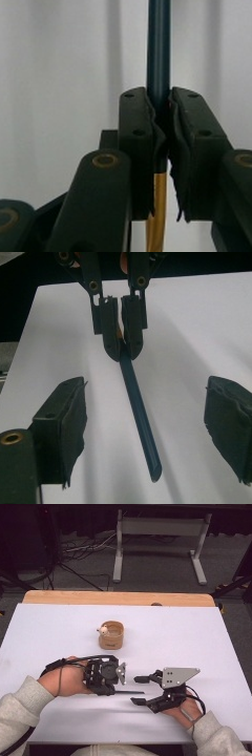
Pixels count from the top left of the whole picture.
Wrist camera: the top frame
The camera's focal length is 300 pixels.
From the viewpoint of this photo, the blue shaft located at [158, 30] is 9.1 cm away.
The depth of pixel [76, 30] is 16.3 cm.
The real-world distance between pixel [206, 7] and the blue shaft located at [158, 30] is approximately 8.2 cm.
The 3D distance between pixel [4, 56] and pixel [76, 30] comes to 4.2 cm.
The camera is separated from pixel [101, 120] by 16.7 cm.
